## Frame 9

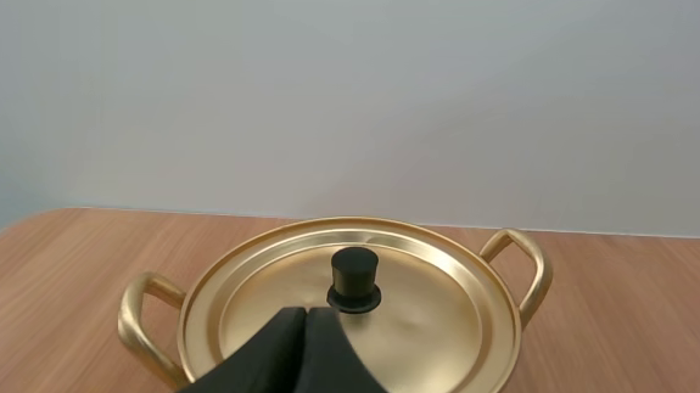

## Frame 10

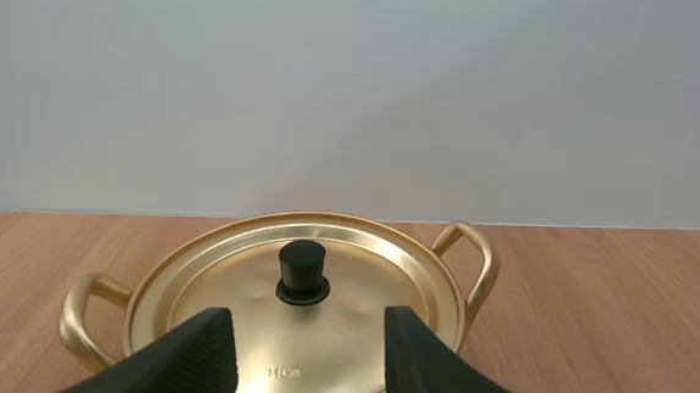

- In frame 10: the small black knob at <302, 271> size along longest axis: 0.032 metres
